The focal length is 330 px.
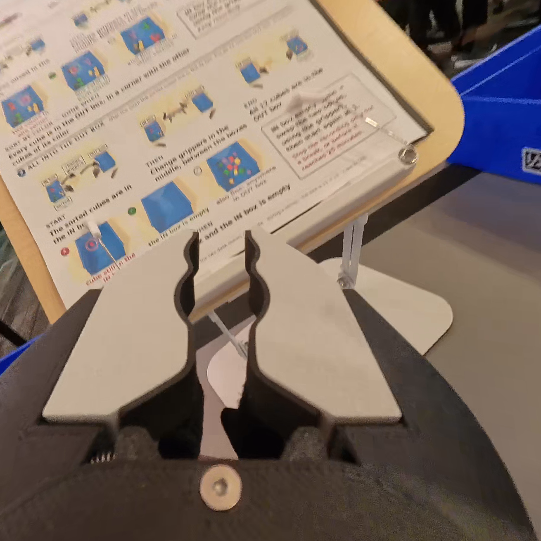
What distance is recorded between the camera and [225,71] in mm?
255

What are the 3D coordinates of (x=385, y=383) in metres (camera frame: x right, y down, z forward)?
(0.022, 0.023, 0.073)

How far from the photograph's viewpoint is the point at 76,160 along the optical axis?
0.234m

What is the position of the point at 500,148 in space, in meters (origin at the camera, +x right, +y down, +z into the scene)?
(0.261, -0.144, 0.430)

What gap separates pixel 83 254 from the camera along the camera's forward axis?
22.3 cm

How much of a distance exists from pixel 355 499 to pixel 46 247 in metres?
0.252

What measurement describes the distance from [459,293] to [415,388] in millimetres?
321

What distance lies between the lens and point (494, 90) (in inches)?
19.74

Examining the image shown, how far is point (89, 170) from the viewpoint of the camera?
0.767ft

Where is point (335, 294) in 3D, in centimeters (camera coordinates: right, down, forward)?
(1.6, 0.6, 9.6)

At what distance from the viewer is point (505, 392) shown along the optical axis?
11.15 inches

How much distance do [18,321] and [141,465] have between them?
295.6 centimetres

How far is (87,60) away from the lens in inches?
9.87

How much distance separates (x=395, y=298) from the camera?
0.373 m

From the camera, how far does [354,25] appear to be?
0.270 metres
